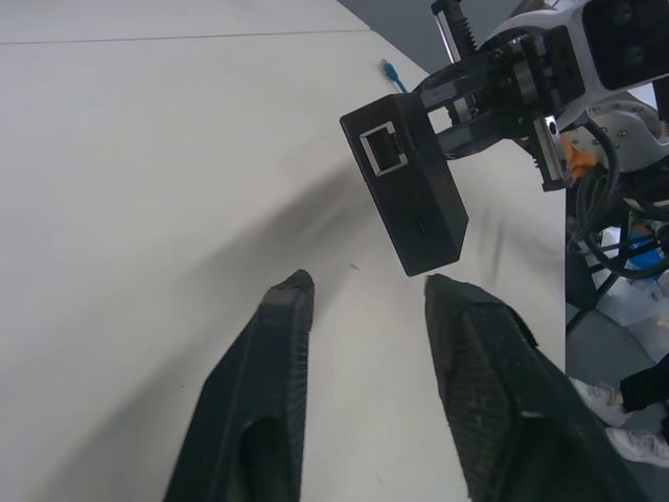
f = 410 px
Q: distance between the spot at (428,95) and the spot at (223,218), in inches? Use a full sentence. The Euclidean distance from the spot at (428,95) to the spot at (223,218) measures 4.7 in.
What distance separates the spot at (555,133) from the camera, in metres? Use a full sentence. Measured from the camera, the spot at (555,133) is 0.183 m away.
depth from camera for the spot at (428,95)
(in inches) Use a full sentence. The z-distance from the camera to the spot at (428,95) is 6.5 in.
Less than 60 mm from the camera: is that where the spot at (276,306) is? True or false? false
